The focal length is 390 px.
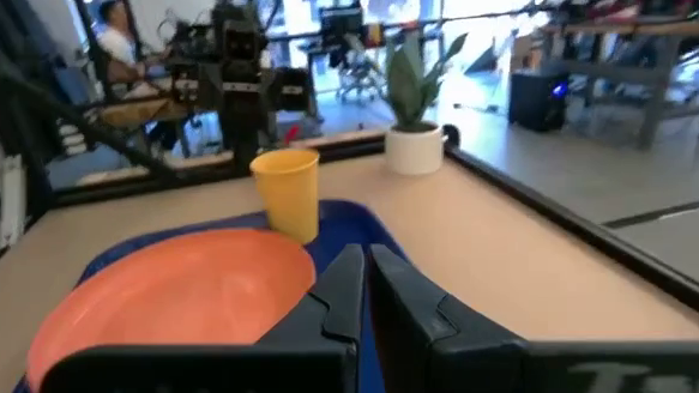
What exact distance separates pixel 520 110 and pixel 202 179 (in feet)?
12.060

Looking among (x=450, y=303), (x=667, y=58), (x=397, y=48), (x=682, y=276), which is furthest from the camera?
(x=667, y=58)

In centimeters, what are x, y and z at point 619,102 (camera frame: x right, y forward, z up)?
(259.0, 380.8, 90.4)

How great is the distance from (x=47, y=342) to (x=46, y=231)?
0.360m

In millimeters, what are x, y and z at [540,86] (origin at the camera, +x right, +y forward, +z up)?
(1687, 3502, 973)

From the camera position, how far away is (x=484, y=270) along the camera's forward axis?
0.425 m

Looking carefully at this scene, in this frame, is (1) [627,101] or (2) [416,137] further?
(1) [627,101]

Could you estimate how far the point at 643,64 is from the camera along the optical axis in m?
3.192

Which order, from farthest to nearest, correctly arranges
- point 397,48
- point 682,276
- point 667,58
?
point 667,58 → point 397,48 → point 682,276

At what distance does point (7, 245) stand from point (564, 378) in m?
0.740

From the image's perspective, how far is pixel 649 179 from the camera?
2.636m

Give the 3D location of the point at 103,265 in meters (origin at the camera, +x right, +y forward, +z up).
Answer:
(-0.281, 0.431, -0.079)

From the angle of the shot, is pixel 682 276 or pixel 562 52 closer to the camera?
pixel 682 276

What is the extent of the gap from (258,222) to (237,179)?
22.6cm

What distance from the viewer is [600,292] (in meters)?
0.383

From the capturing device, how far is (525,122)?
373.9 cm

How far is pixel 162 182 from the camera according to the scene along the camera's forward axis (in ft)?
2.287

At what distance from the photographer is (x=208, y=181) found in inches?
27.97

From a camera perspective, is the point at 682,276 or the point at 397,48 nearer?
the point at 682,276

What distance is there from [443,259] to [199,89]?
15.60 inches

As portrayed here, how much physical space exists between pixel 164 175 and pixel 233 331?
1.538 ft

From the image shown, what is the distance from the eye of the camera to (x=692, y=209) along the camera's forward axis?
2.288 meters

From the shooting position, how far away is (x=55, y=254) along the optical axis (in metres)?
0.518
